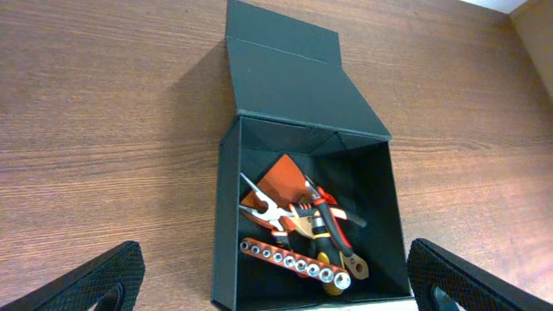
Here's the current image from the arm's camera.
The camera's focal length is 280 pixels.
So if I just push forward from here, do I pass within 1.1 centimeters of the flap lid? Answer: no
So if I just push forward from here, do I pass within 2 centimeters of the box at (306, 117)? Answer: no
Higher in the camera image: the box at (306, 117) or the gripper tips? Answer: the box at (306, 117)
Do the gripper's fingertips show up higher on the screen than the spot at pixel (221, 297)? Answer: yes
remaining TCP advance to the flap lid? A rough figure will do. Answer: 28 centimeters
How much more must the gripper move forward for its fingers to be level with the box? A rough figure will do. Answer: 23 centimeters
